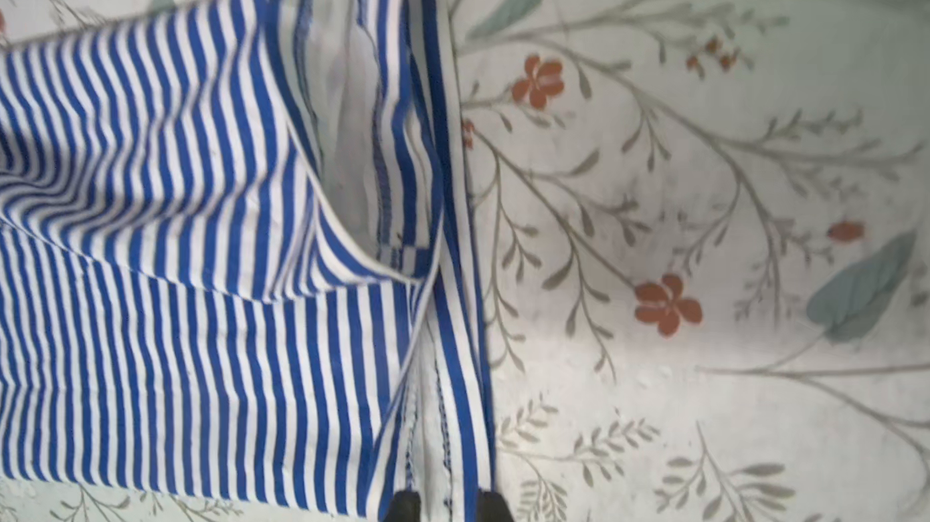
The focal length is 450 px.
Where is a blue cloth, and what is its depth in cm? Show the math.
Location: (142, 248)
Edges: (151, 16), (151, 489)
Span in pixels = 489 - 16 = 473 px
Real span ≈ 18.8 cm
Distance from the camera = focal length · real span / span in pixels = 450 · 18.8 / 473 = 17.9 cm
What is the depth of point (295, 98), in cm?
12.6
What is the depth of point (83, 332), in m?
0.206
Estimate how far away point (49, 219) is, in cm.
18.4
